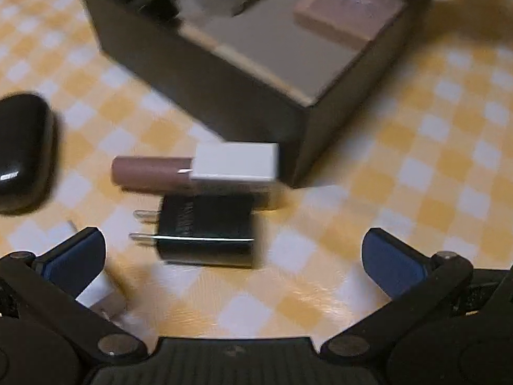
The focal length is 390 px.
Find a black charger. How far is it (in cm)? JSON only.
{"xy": [198, 229], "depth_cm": 17.2}
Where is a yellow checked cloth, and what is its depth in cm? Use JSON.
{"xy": [485, 151], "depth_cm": 21.6}
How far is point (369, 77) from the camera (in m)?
0.214
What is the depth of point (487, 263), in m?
0.173
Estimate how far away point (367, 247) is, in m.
0.130
